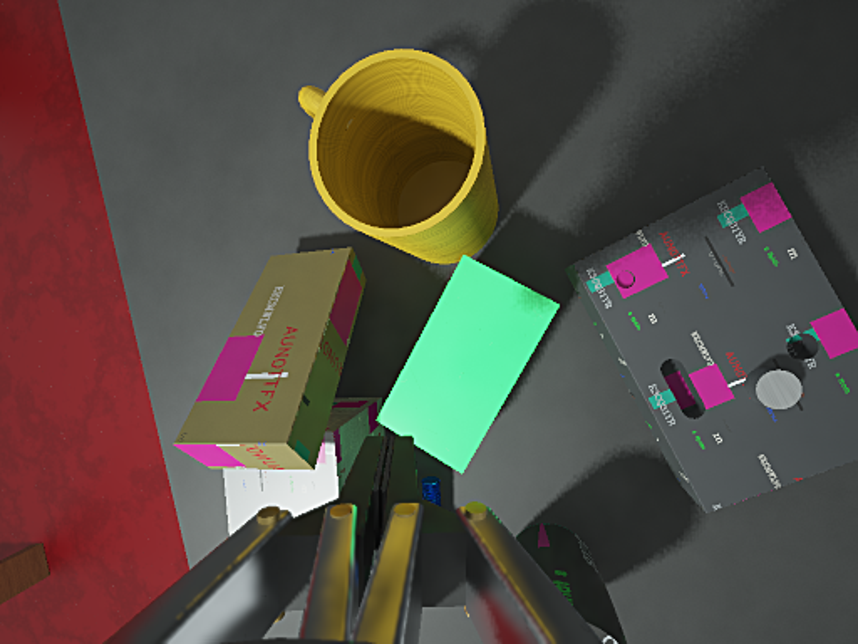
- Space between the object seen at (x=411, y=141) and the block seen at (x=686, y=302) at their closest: 0.049 m
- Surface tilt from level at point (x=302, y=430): 90 degrees
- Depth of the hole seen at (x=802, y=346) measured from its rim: 0.011 m
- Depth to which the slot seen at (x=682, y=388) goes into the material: 0.012 m
